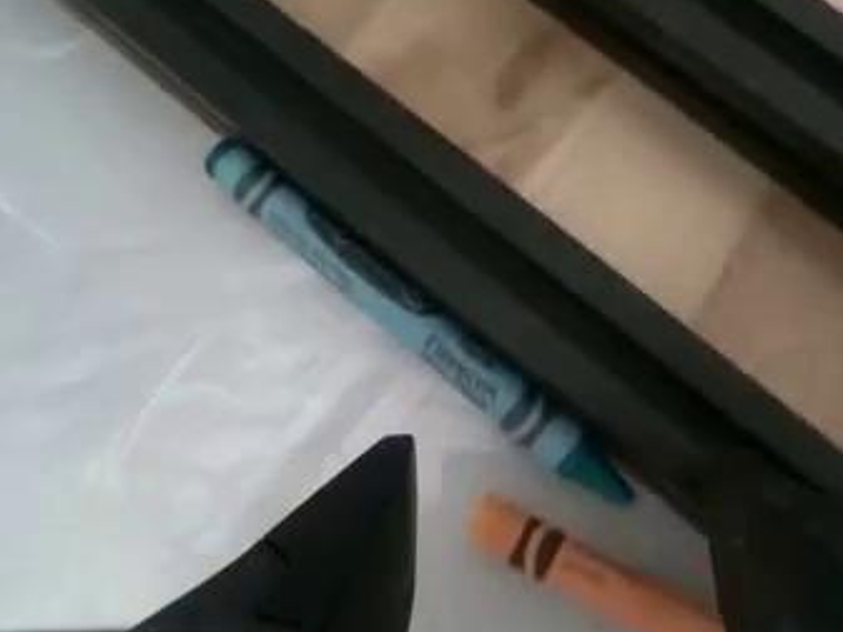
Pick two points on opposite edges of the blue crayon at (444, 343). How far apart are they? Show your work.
True size ≈ 9.6 cm
Endpoints: (217, 146), (628, 503)
Apparent size = √((628 − 217)² + (503 − 146)²) = 544 px
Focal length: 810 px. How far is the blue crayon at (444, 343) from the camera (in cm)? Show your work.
Distance from the camera = focal length × true size / apparent size = 810 × 9.6 / 544 = 14.3 cm
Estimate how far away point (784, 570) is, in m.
0.08
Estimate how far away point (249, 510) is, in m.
0.14
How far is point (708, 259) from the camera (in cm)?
14.3
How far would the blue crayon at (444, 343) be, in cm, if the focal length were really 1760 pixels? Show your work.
Distance from the camera = focal length × true size / apparent size = 1760 × 9.6 / 544 = 31.1 cm
